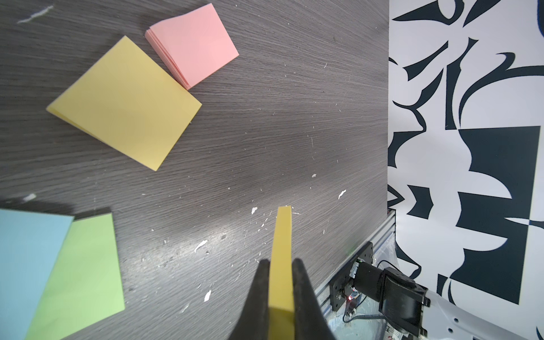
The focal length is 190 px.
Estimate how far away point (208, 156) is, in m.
0.211
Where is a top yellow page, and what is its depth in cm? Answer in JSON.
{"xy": [125, 102], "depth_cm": 15.2}
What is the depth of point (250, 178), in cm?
25.0
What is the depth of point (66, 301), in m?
0.136
